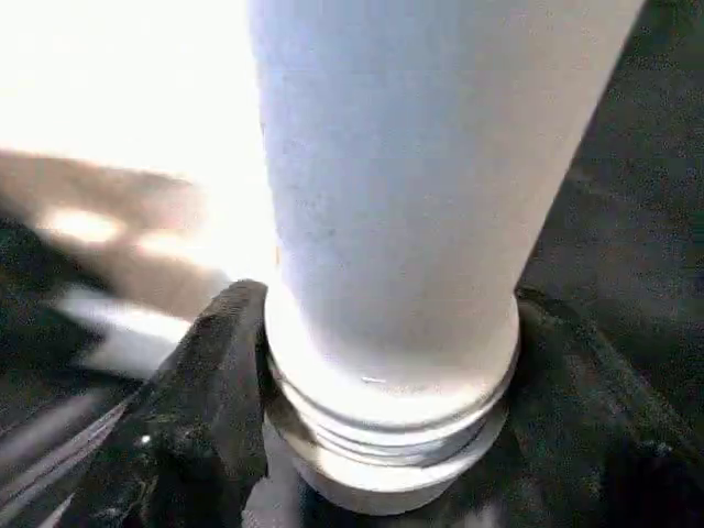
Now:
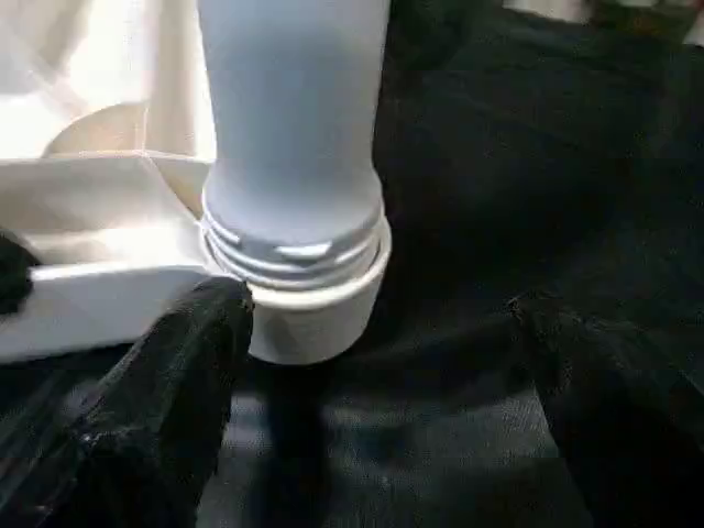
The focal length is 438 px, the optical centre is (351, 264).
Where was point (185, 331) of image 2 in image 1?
on the gripper
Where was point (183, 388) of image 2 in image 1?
on the gripper
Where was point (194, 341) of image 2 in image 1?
on the gripper
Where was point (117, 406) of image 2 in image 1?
on the gripper
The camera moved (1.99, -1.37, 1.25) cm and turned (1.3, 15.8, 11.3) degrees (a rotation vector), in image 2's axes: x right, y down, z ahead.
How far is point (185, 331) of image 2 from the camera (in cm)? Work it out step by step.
Same point in image 1: it moves with the camera, so can't triangulate
Depth by eye ≈ 7.6 cm
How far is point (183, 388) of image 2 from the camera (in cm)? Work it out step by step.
Same point in image 1: it moves with the camera, so can't triangulate
Depth by eye ≈ 6.7 cm
